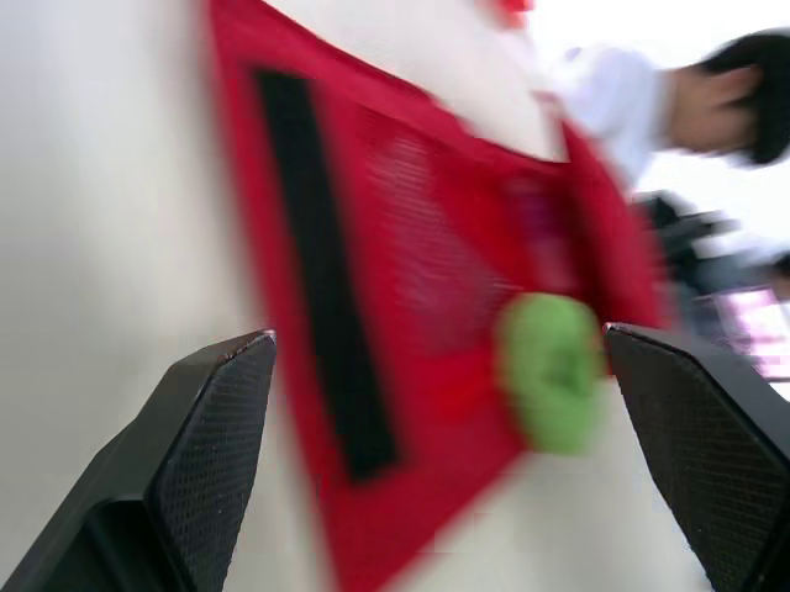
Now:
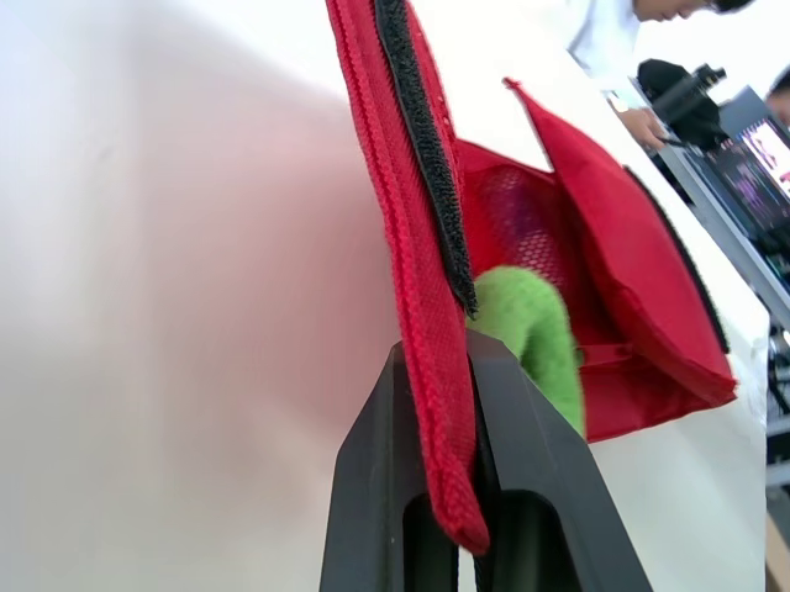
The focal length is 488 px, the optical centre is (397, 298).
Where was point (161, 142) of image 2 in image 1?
out of view
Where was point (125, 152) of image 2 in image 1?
out of view
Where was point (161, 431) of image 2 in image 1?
out of view
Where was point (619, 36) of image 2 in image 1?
[640, 152]
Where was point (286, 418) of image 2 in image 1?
out of view
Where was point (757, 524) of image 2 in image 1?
out of view
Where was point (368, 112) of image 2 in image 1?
moved
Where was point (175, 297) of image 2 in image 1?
out of view
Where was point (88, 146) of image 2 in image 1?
out of view
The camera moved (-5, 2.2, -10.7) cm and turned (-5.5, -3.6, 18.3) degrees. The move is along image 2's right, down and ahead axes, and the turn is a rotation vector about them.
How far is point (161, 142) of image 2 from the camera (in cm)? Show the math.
In image 1: out of view, so can't triangulate
Depth ≈ 16.8 cm
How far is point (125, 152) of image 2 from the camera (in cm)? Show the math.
In image 1: out of view, so can't triangulate
Depth ≈ 15.7 cm
